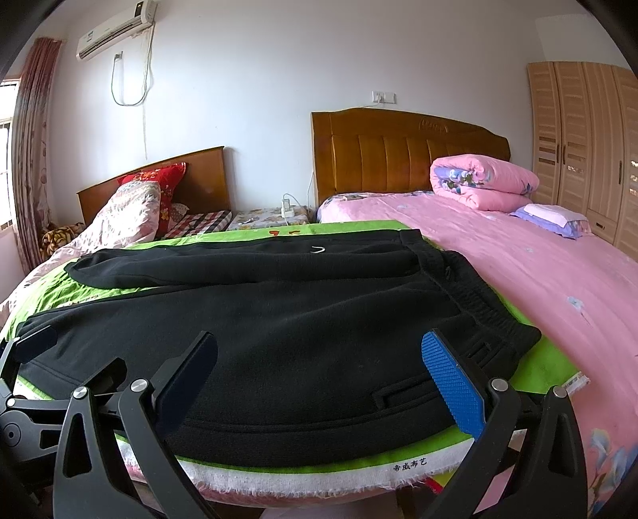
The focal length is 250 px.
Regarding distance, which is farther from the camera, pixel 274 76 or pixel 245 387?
pixel 274 76

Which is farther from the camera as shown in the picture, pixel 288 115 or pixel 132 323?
pixel 288 115

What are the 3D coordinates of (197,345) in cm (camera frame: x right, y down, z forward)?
(-5.1, 3.4, 9.1)

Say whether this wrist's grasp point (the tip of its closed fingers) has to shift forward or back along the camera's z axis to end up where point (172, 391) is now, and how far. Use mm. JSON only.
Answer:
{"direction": "back", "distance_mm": 65}

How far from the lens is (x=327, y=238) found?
0.489m

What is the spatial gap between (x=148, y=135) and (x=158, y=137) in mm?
90

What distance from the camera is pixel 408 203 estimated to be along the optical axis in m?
1.236

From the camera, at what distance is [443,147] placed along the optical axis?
4.866ft

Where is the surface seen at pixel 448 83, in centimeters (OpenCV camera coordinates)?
(103.2, -144.3, 138.4)

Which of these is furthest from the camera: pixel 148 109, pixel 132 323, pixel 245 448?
pixel 148 109

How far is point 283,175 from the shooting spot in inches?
62.88

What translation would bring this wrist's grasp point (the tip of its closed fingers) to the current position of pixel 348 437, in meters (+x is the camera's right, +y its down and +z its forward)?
(0.018, 0.079, 0.006)

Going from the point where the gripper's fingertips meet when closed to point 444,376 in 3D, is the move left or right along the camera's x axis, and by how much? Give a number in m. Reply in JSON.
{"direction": "right", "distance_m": 0.051}

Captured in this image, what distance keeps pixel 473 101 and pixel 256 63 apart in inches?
68.53

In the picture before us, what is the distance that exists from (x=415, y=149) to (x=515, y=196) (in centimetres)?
74.0

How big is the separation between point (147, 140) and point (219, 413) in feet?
6.373

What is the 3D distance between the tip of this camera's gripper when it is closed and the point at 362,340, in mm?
108

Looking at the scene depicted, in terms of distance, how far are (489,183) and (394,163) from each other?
0.640 m

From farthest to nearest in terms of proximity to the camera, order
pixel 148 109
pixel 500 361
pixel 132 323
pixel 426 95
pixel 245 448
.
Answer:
pixel 426 95 → pixel 148 109 → pixel 132 323 → pixel 500 361 → pixel 245 448

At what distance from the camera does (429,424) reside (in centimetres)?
13.5

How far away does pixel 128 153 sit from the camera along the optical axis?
1.318 m

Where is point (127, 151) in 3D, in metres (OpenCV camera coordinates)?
(-1.453, -0.854, 1.308)

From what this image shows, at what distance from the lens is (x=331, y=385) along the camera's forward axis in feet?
0.590

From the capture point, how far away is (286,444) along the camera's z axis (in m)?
0.132

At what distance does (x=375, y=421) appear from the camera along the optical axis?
5.69 inches

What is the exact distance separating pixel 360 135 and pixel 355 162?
0.632 feet
